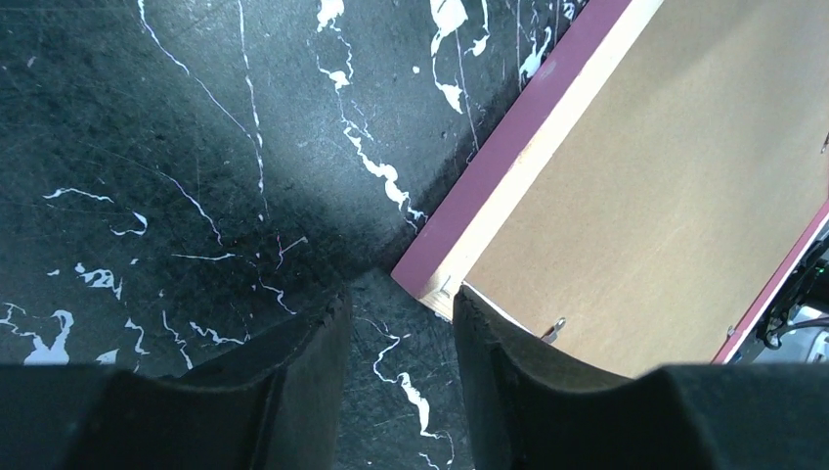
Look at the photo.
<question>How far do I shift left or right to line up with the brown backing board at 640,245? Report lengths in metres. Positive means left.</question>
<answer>-0.144</answer>
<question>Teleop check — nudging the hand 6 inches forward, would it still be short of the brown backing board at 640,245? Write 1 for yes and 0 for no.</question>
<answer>0</answer>
